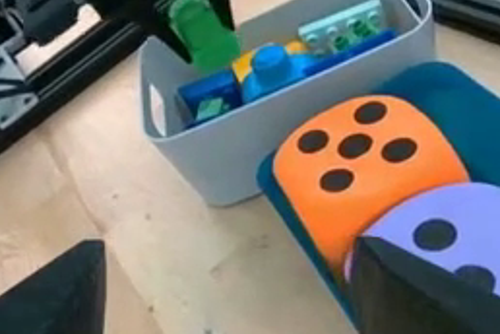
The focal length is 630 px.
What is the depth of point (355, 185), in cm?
29.8
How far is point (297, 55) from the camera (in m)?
0.458
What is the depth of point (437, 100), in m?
0.346
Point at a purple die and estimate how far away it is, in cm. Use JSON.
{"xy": [466, 226], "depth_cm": 25.8}
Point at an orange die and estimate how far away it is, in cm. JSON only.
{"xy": [367, 154], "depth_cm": 30.8}
